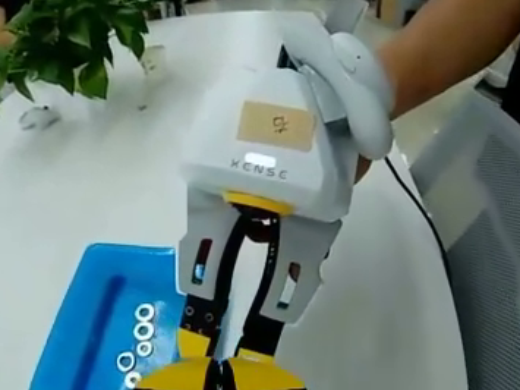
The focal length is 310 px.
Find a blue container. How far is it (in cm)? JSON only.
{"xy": [79, 384], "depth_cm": 23.6}
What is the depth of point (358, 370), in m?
0.227
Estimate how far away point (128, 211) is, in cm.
39.5
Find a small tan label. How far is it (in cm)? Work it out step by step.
Location: (274, 125)
Edge pixels: (240, 119), (312, 132)
Size in the image = sqrt((312 - 240)^2 + (132 - 119)^2) = 73 px
Physical size: about 2.5 cm
Distance from the camera = focal length * physical size / size in the image = 310 * 2.5 / 73 = 10.6 cm
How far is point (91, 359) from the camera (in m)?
0.256
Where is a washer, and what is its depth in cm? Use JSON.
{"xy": [144, 330], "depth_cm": 27.6}
